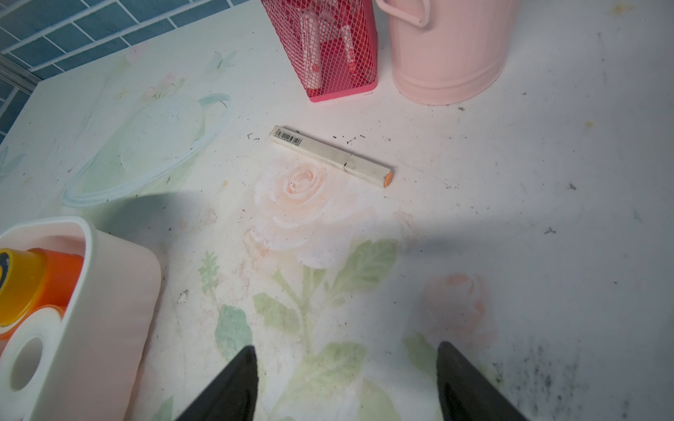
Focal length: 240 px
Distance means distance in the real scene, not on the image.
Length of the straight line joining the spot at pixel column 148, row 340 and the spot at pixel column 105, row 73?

51.0 cm

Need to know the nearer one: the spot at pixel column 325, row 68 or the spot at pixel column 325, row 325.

the spot at pixel column 325, row 325

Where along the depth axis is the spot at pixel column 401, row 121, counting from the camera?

20.7 cm

